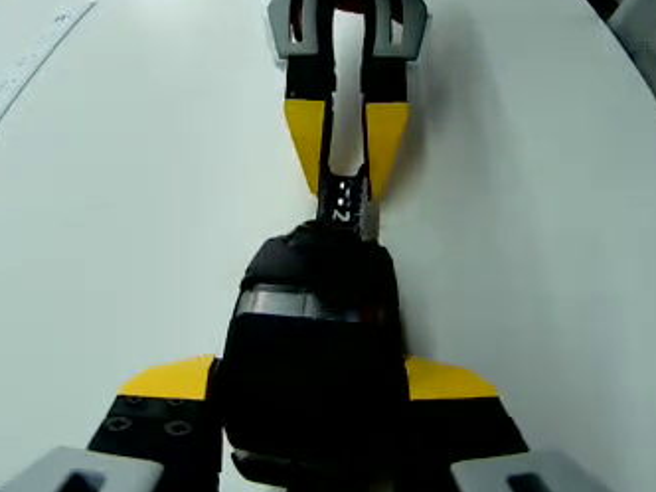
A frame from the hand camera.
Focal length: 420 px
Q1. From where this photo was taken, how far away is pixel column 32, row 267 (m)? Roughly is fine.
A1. Around 0.21 meters.

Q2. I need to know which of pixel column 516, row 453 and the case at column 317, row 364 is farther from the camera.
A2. Probably the case at column 317, row 364.

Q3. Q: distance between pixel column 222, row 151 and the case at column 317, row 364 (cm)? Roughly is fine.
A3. About 18 centimeters.

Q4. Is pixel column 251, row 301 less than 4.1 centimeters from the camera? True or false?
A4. false

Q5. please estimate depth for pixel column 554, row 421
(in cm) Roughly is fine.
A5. The depth is 16 centimeters.

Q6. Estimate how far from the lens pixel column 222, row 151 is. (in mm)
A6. I'd estimate 244 millimeters.

